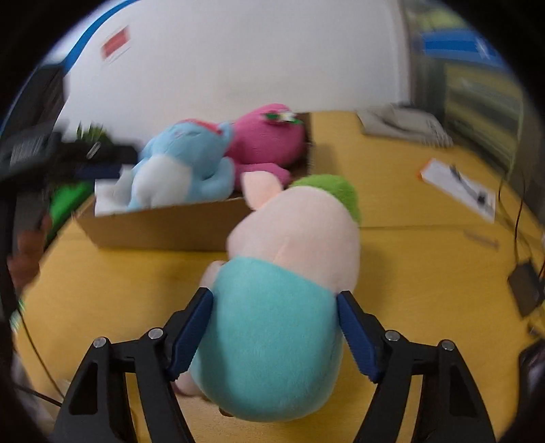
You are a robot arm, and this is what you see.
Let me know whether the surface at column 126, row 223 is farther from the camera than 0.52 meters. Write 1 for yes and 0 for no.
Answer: 0
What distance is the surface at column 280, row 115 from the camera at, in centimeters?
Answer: 28.5 centimeters
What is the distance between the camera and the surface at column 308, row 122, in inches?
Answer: 14.7 inches
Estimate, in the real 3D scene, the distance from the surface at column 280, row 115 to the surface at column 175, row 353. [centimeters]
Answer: 32.2 centimeters
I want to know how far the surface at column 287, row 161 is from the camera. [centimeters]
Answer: 34.6 centimeters
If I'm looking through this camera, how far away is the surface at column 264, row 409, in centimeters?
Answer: 7.3 centimeters
